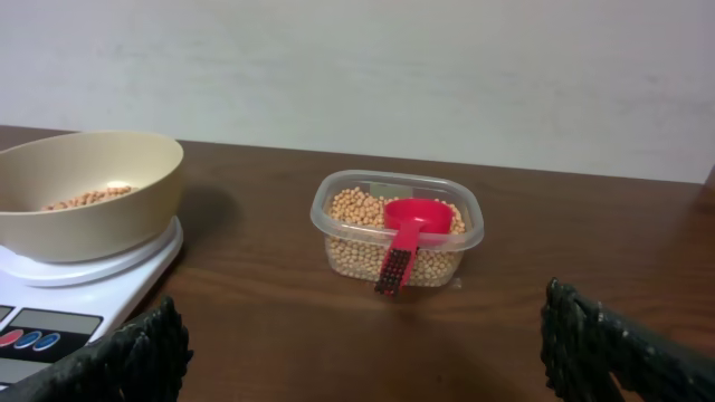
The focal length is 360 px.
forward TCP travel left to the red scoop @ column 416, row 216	25 cm.
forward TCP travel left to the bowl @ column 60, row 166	27 cm.
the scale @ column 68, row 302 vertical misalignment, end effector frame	Down by 12 cm.
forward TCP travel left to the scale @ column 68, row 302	15 cm.
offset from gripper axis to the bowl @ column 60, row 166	Left by 30 cm; down by 5 cm.
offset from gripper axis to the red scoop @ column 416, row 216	Right by 6 cm; down by 9 cm.
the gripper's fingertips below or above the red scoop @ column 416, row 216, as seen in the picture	Below.
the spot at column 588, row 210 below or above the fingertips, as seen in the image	Above.
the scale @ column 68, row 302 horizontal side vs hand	Left.
